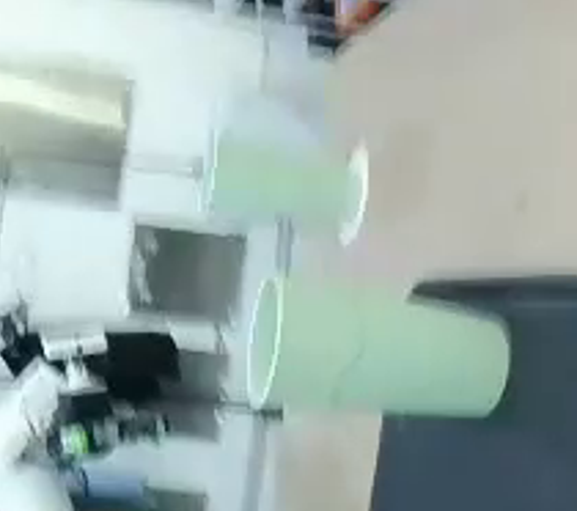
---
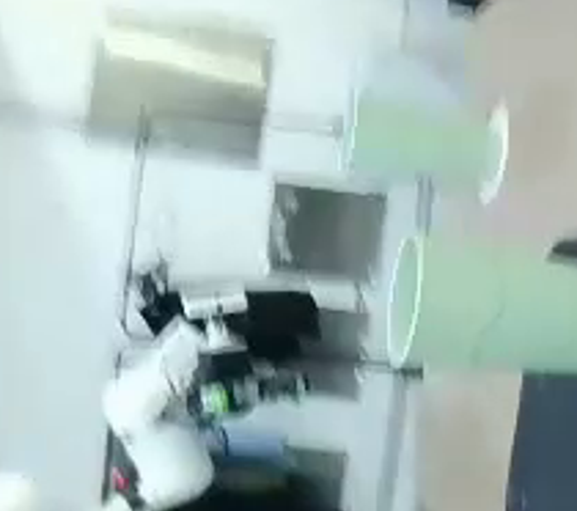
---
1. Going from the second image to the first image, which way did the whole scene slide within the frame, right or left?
Left.
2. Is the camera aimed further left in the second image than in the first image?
Yes.
